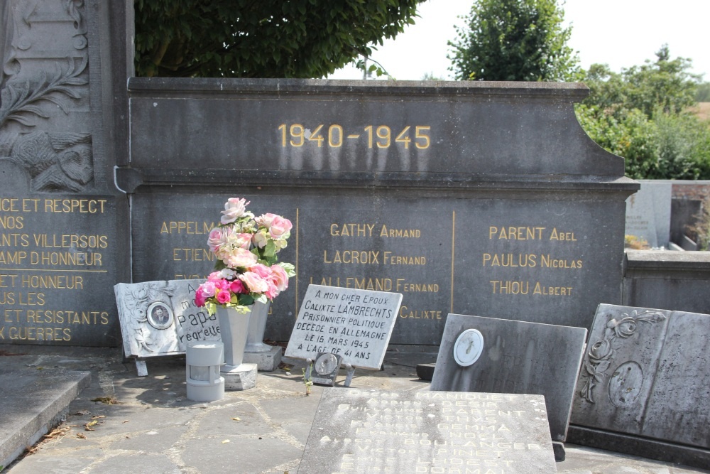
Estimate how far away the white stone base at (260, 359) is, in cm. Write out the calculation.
Opposite edges: (243, 358), (281, 358)
True size: about 32.1 cm
Size in pixels = 281 - 243 = 38 px
Focal length: about 720 px
Depth = focal length * true size / size in pixels = 720 * 32.1 / 38 = 608.2 cm
